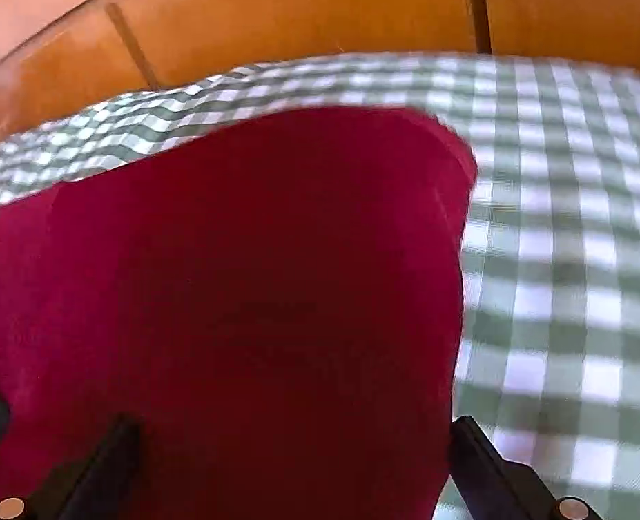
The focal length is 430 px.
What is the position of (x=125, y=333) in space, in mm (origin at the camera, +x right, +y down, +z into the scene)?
(-70, 25, 139)

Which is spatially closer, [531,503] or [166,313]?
[531,503]

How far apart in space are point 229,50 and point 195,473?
1.297 ft

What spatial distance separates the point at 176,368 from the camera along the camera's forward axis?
0.412ft

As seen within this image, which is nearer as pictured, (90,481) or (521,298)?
(90,481)

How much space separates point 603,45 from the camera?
26.3cm

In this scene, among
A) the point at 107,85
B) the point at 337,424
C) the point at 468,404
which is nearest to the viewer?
the point at 337,424

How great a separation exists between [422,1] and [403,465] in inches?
13.46

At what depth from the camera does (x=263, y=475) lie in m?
0.099

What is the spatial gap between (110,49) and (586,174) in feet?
1.563

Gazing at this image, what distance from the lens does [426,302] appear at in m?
0.125

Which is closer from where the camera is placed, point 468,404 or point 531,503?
point 531,503

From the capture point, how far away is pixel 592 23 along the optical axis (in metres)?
0.253

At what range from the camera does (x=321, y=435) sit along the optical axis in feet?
0.337

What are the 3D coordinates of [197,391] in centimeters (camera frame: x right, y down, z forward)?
(-3.7, 3.9, 11.9)

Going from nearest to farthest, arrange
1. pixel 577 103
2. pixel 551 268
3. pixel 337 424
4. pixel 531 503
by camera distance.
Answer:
pixel 531 503
pixel 337 424
pixel 551 268
pixel 577 103

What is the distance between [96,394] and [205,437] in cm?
5.1

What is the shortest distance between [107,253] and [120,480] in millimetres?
100

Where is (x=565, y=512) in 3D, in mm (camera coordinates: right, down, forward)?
(48, 46, 60)

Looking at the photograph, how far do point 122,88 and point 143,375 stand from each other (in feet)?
1.461

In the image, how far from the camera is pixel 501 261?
0.167 metres

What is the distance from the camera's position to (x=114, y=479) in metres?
0.088

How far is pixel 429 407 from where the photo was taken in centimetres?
10.6
